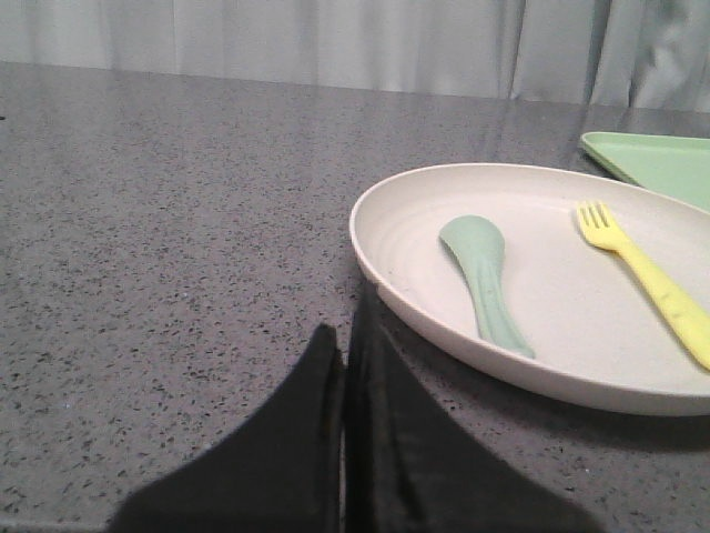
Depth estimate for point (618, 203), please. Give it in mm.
368mm
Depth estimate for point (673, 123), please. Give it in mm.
671mm
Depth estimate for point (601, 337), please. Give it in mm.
255mm
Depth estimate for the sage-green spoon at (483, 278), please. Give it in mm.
277mm
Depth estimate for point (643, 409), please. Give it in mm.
193mm
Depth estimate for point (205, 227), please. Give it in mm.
330mm
